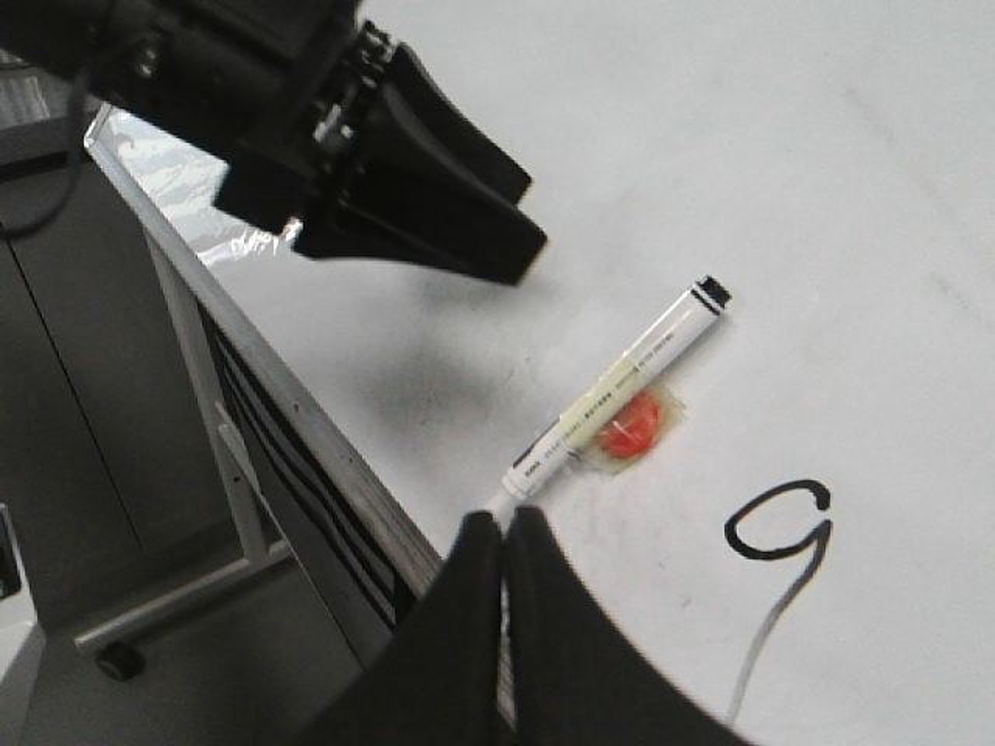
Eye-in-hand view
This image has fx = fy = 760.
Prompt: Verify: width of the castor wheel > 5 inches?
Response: nope

